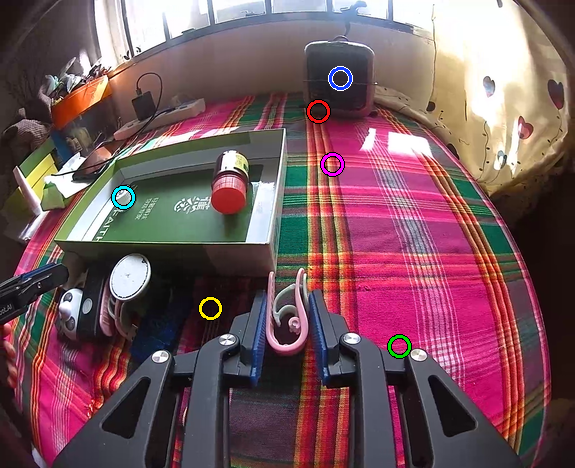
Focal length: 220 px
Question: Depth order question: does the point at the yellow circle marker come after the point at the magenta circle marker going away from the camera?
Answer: No.

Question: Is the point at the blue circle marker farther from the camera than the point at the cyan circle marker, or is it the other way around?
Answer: The point at the blue circle marker is further away.

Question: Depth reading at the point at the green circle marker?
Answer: 10.6 centimetres, roughly.

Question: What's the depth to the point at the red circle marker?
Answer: Its depth is about 32.0 centimetres.

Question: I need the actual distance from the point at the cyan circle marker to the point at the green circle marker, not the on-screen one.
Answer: Roughly 28.2 centimetres in a straight line.

